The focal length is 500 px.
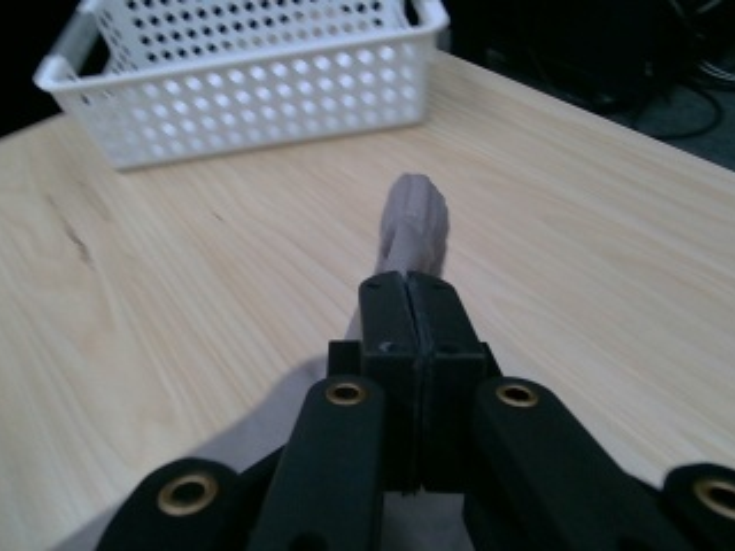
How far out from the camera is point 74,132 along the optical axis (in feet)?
1.352

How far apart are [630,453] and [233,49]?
0.449m

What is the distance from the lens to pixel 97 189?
14.01 inches

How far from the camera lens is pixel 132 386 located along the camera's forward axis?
245mm

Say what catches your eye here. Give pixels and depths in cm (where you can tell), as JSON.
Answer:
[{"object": "cloth", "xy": [414, 219]}, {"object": "basket", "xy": [246, 70], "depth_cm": 31.8}]

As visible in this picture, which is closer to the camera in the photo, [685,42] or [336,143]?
[336,143]

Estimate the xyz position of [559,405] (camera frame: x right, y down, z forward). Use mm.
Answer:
(27, 18, 70)

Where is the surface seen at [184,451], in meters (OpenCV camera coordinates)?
(-0.082, 0.079, 0.221)

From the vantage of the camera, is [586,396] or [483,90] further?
[483,90]

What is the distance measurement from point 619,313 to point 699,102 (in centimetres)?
164.0

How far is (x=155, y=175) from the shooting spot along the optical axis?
361 mm

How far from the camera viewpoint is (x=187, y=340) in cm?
26.1

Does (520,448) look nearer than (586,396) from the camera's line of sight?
Yes

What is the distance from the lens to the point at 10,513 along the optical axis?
0.209m

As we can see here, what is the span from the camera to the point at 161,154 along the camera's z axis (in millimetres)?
357

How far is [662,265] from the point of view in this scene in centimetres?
26.8

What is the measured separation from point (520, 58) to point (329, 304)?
1.648 meters

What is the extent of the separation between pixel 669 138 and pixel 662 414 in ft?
4.859
